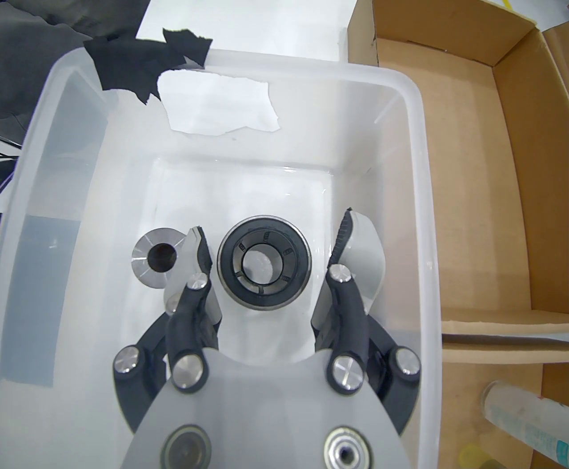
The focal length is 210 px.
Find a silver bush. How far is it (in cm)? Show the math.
Location: (157, 258)
Opposite edges: (142, 283), (165, 227)
Apparent size = sqrt((165 - 142)**2 + (283 - 227)**2) = 61 px
Actual size ~ 3.7 cm
Depth = focal length * actual size / apparent size = 210 * 3.7 / 61 = 12.7 cm
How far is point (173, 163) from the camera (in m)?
0.196
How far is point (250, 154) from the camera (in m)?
0.189
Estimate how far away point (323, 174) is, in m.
0.204
